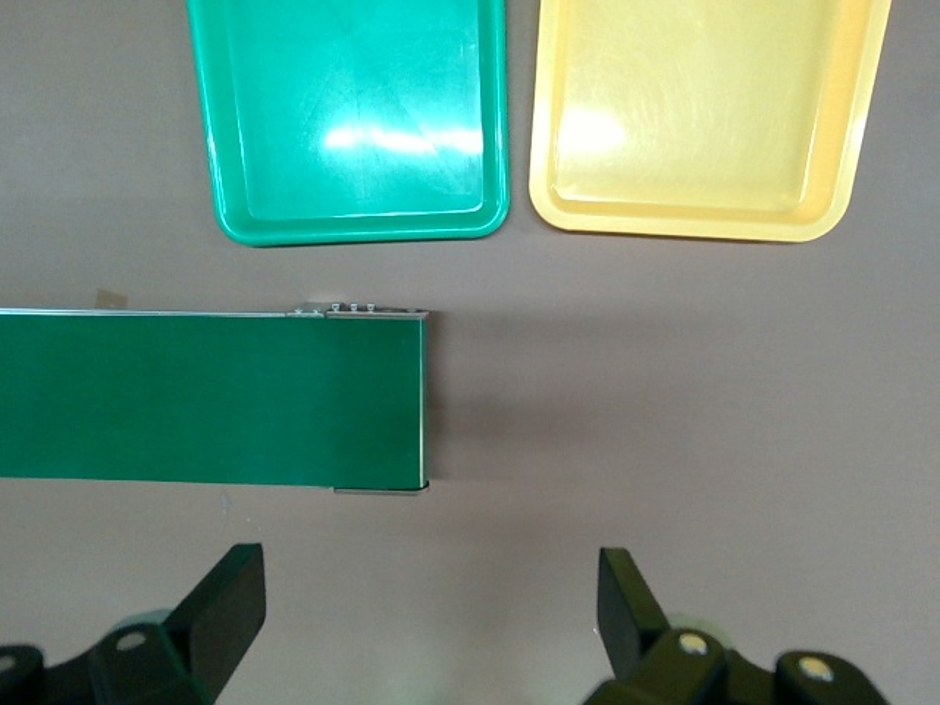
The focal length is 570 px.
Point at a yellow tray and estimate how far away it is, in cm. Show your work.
Pixel: (705, 119)
Endpoints: (533, 121), (865, 121)
Apparent span = 865 - 533 = 332 px
Physical span: about 26.5 cm
Depth = focal length * physical span / apparent span = 570 * 26.5 / 332 = 45.5 cm
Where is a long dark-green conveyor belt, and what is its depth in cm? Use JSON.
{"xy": [207, 398], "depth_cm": 47.8}
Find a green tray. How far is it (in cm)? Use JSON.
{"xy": [354, 119], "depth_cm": 48.7}
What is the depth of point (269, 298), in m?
0.53
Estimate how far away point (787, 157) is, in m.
0.48
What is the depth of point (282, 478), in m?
0.49
